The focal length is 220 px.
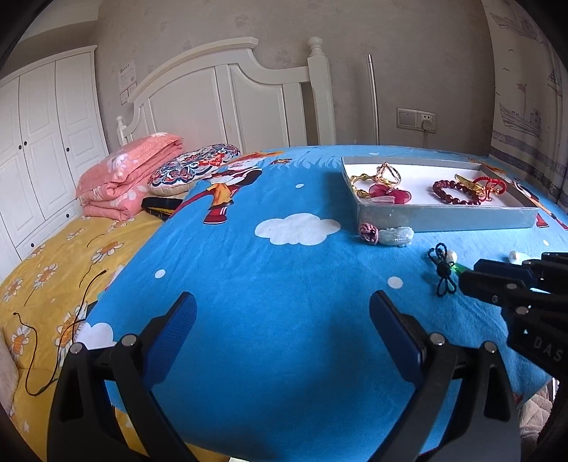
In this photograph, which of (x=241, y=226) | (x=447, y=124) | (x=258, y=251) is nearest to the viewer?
(x=258, y=251)

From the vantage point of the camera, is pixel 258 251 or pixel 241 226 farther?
pixel 241 226

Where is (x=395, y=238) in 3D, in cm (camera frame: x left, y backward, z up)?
(-9.9, -17.6, -0.4)

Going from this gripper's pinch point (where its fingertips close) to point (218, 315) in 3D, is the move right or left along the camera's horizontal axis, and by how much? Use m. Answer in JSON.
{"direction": "left", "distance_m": 0.046}

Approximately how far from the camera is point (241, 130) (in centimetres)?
92.0

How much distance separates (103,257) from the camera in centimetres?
52.6

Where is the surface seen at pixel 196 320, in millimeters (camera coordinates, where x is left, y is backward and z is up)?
(63, -143, -63)

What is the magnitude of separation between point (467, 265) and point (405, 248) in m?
0.06

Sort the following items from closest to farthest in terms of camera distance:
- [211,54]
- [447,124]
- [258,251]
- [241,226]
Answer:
[258,251], [241,226], [447,124], [211,54]

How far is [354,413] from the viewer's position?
0.259 feet

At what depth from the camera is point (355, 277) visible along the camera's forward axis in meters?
0.16

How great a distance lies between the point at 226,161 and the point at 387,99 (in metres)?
0.66

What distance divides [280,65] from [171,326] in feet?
3.28

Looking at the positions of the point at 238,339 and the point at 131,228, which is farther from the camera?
the point at 131,228

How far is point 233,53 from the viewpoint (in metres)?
0.71

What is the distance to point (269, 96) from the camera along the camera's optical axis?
78.9 cm

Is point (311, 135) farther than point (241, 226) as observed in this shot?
Yes

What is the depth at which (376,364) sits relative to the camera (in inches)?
3.95

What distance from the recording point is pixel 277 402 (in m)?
0.09

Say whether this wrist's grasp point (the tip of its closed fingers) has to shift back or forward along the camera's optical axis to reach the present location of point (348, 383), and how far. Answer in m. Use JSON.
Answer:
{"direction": "back", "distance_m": 0.036}

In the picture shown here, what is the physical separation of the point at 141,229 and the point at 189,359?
73.1 centimetres

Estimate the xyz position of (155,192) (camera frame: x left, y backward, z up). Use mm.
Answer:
(436, -650, 141)

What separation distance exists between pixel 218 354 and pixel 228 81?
1047mm

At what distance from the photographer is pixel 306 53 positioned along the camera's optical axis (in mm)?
670

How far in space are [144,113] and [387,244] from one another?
5.018 ft

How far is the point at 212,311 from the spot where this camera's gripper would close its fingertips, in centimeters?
6.0

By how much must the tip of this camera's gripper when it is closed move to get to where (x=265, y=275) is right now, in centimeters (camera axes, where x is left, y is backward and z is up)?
(1.4, -4.6, 0.1)
